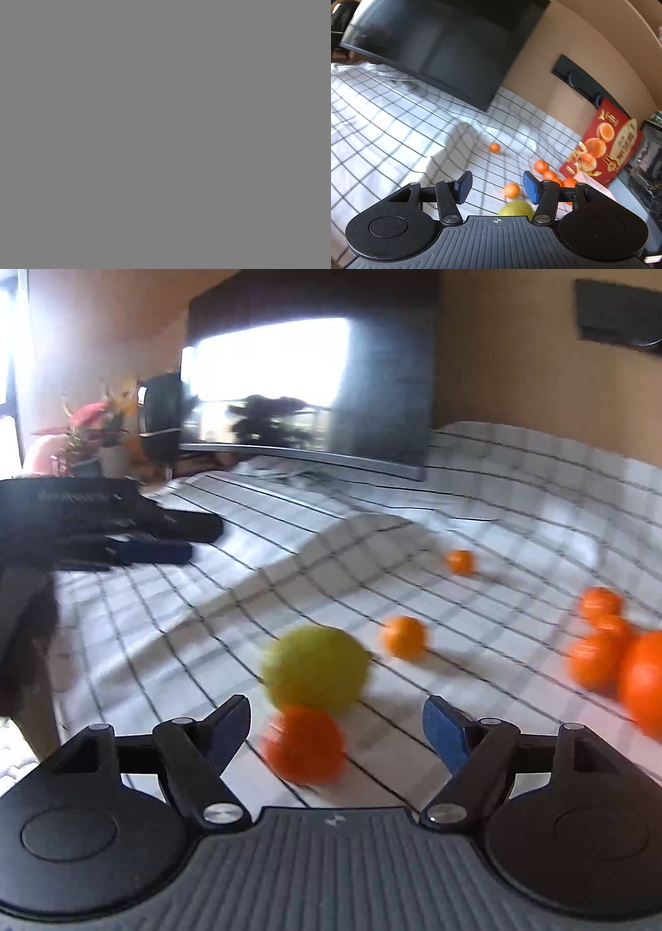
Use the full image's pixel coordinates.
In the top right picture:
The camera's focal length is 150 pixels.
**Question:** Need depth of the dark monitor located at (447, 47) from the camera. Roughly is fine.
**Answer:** roughly 36 centimeters

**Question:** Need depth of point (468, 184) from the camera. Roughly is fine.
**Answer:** roughly 12 centimeters

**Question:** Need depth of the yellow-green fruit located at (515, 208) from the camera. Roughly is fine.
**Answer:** roughly 21 centimeters

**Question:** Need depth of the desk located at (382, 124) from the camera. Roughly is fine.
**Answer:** roughly 25 centimeters

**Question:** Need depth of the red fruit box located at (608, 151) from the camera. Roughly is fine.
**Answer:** roughly 49 centimeters

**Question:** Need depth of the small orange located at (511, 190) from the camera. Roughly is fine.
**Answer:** roughly 29 centimeters

